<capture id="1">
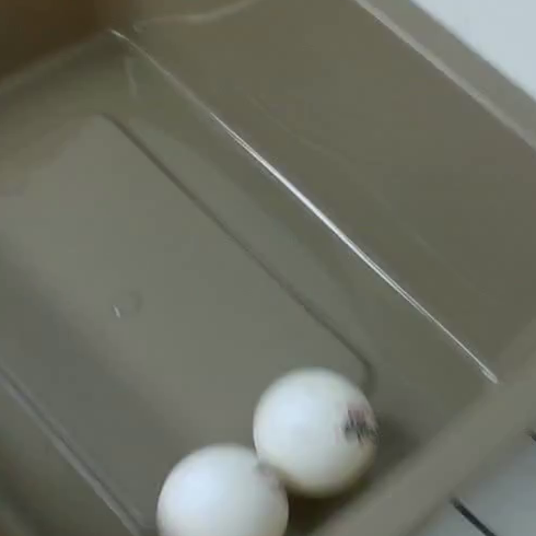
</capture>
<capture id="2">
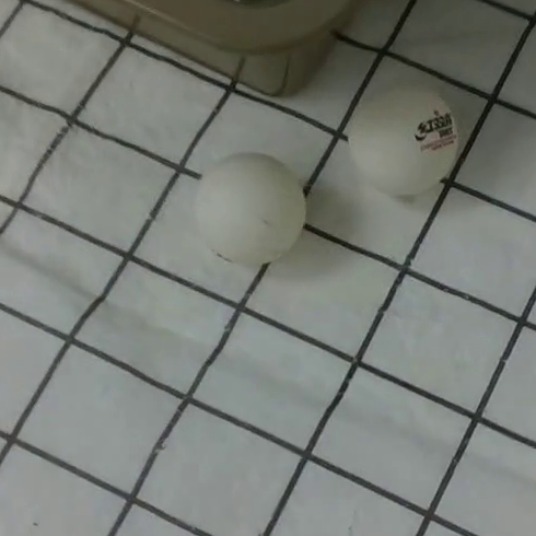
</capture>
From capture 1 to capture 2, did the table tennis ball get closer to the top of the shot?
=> Yes.
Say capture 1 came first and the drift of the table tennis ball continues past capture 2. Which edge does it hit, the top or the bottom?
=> The top.
